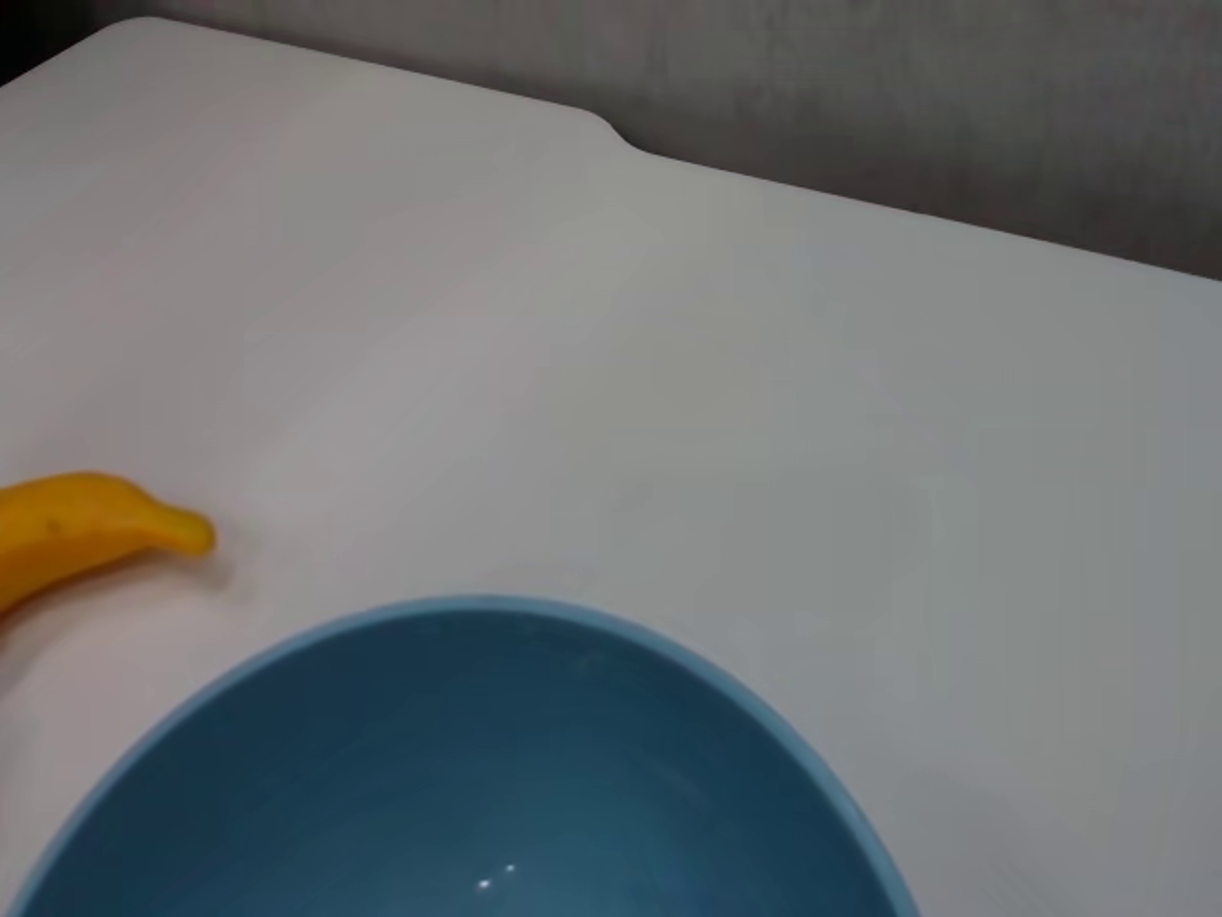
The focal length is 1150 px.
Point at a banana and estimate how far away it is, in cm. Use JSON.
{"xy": [65, 524], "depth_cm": 40.6}
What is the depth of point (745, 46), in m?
0.542
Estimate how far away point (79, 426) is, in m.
0.483
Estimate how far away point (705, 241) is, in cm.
52.7
